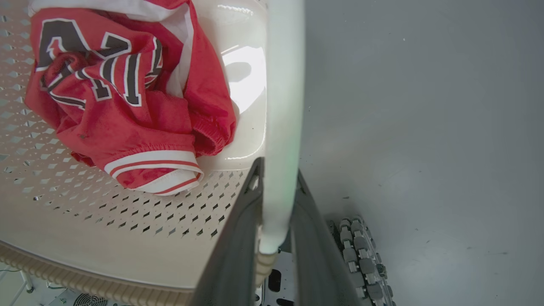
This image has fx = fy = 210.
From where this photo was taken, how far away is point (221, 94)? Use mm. Roughly 255 mm
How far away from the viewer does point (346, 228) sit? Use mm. Roughly 369 mm
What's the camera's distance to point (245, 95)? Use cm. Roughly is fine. Roughly 27 cm
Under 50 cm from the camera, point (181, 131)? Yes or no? Yes
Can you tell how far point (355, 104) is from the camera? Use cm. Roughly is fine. Roughly 35 cm
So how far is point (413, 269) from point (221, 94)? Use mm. Roughly 478 mm
